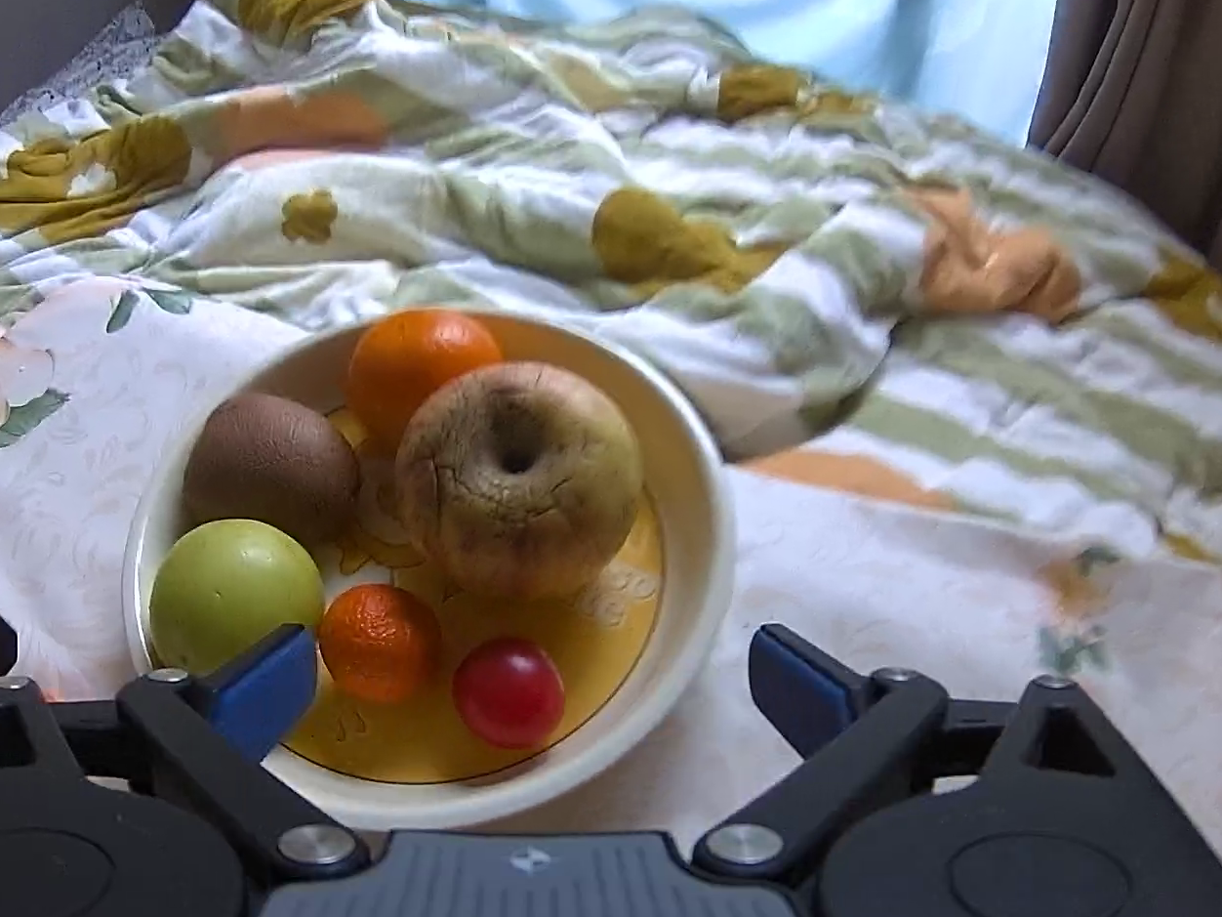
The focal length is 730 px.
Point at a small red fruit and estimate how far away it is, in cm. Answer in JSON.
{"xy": [509, 691], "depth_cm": 18.7}
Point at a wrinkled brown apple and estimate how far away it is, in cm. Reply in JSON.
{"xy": [518, 477], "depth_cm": 19.6}
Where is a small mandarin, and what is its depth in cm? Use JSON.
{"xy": [377, 643], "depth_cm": 19.3}
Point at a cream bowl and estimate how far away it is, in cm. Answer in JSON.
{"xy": [699, 486], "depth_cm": 22.6}
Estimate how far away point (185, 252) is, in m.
0.698
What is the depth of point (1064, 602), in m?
0.219
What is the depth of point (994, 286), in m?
0.592
